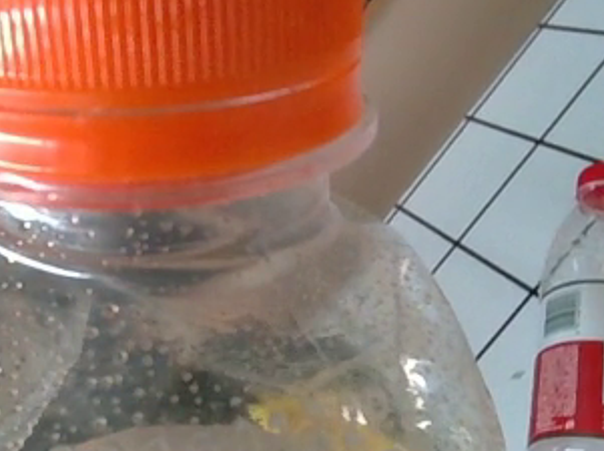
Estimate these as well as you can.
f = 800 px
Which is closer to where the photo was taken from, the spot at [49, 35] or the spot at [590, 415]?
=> Looks like the spot at [49, 35].
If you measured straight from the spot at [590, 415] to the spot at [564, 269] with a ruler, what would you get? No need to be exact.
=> That's roughly 94 mm.
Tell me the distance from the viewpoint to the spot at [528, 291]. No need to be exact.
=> About 571 mm from the camera.
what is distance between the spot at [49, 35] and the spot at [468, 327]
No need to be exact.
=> Best guess: 557 mm.
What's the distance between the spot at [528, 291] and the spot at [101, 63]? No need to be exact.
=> It comes to 542 mm.
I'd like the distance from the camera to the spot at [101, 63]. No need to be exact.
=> Close to 59 mm.
